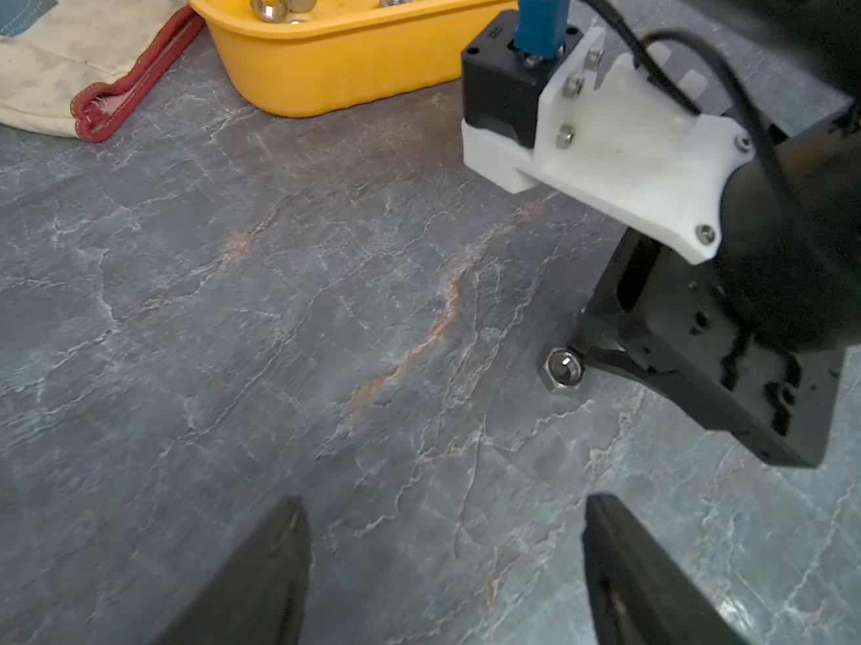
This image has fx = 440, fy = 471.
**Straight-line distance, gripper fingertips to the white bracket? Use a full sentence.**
The gap between the jaw tips and the white bracket is about 10.6 centimeters.

